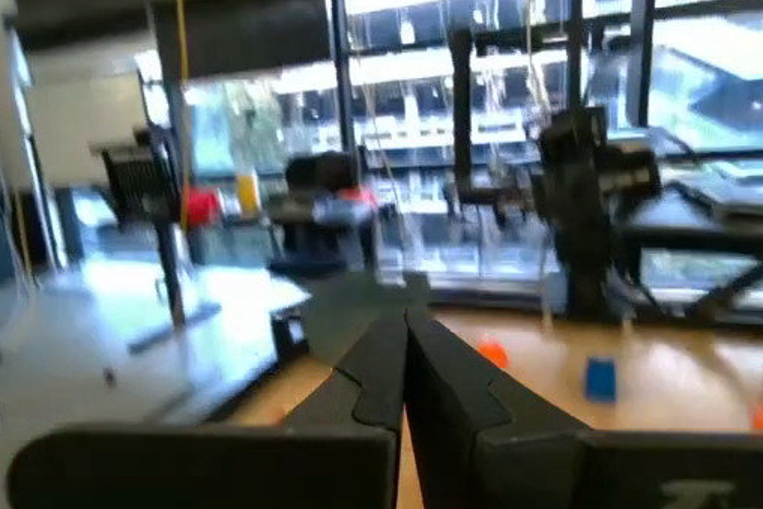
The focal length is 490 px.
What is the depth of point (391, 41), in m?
2.929
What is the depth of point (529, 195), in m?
0.624
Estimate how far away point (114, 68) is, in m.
3.653
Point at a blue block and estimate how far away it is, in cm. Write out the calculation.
Position in the image: (600, 371)
Endpoints: (600, 358), (600, 401)
Size in pixels = 401 − 358 = 43 px
Physical size ≈ 4.7 cm
Distance from the camera = focal length × physical size / size in pixels = 490 × 4.7 / 43 = 53.6 cm
